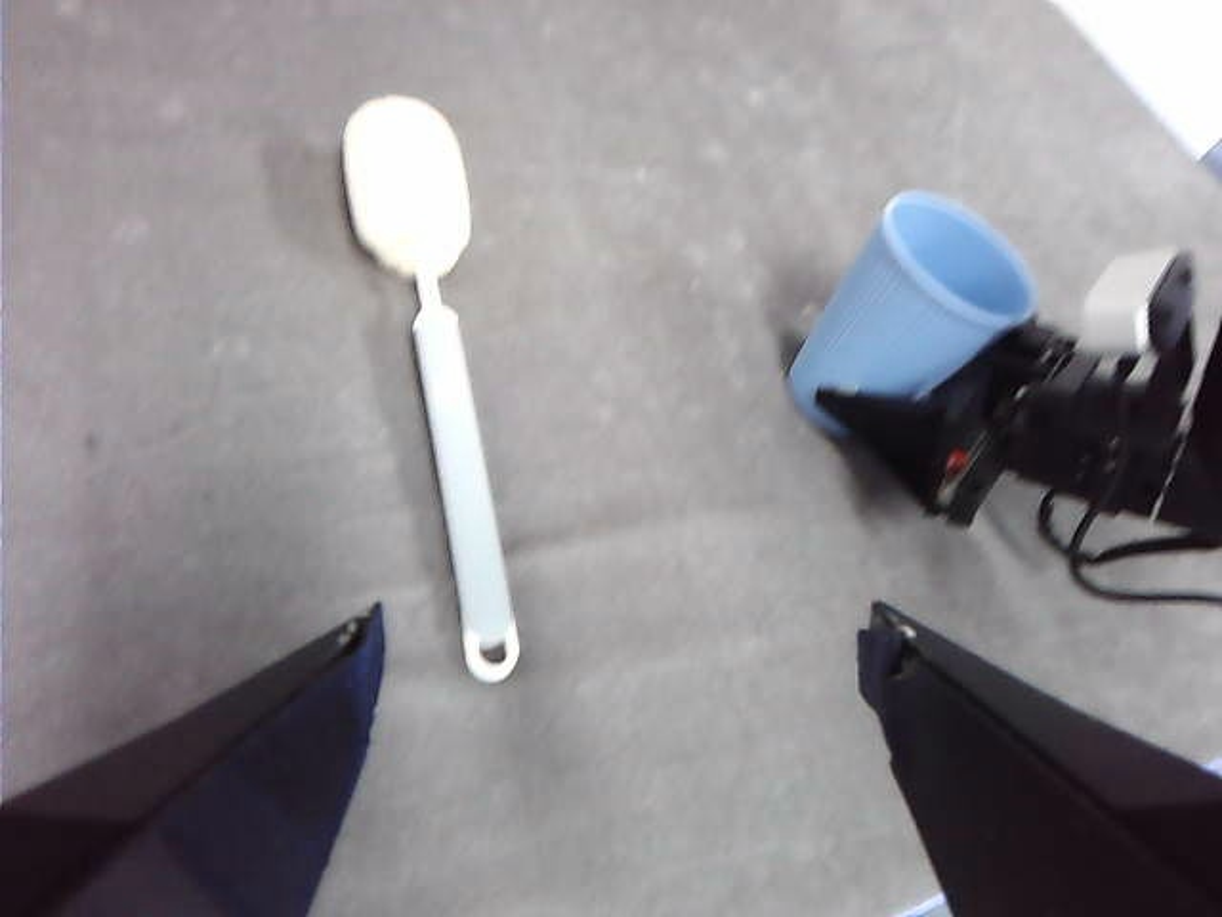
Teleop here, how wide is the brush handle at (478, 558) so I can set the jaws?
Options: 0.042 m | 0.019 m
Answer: 0.019 m
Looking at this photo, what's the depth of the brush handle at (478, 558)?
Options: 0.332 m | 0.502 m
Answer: 0.332 m
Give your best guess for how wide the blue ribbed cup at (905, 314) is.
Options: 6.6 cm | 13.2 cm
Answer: 6.6 cm
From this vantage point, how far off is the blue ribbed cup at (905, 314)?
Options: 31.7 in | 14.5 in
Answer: 14.5 in
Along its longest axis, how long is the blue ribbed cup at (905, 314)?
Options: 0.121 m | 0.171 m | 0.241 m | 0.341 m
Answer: 0.121 m
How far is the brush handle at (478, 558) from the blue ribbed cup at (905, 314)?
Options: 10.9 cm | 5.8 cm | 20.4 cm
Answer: 20.4 cm
